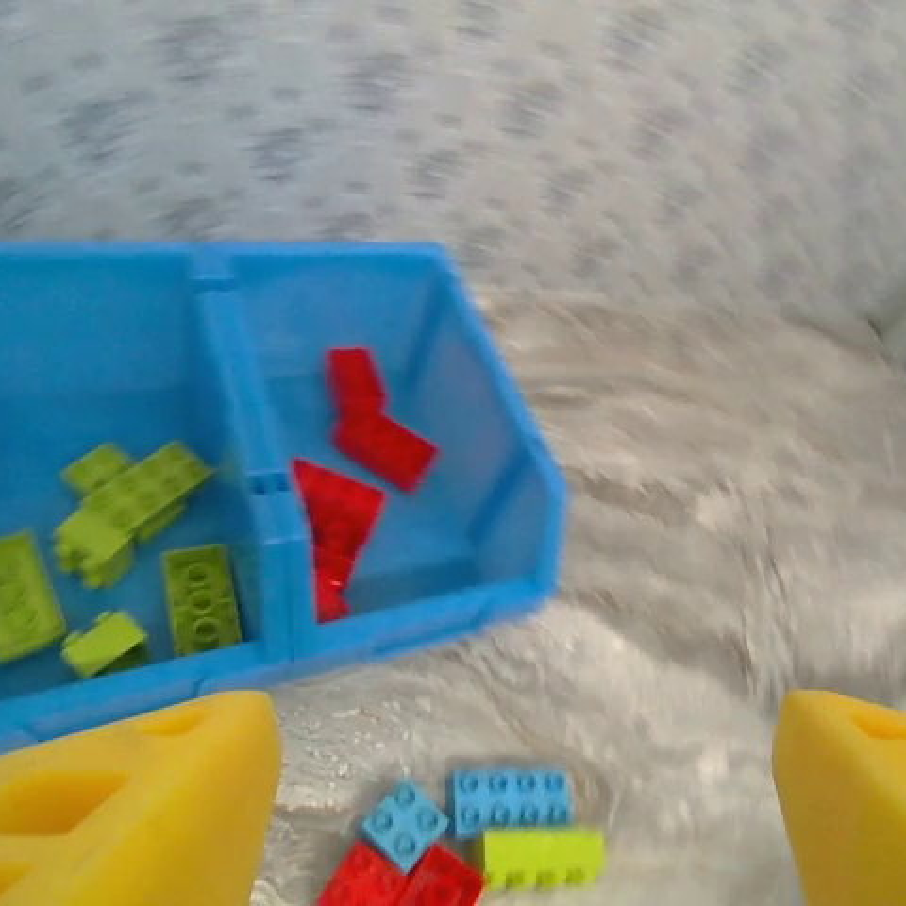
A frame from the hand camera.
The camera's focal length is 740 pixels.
Q: The lime brick at pixel 542,855: how far above or below the gripper axis, as the wrist camera sees it in cm? No need to be exact. Return JSON. Use signs: + is down.
A: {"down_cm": 26}
Q: Give the lateral move that would center the gripper on the lime brick at pixel 542,855. (in cm) No need to be exact. Return JSON. Count right as positive.
A: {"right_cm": 1}
Q: Would the gripper still be short of the tray at pixel 487,510 after advancing 80 cm in the direction it points? Return JSON.
A: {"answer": false}
Q: Along the approach direction, how far is the lime brick at pixel 542,855 past the fingertips in cm? No need to be exact. Return JSON.
A: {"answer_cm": 17}
Q: distance left right from fingers to the tray at pixel 487,510 in cm? No need to be exact. Return JSON. Positive means right.
A: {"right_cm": -2}
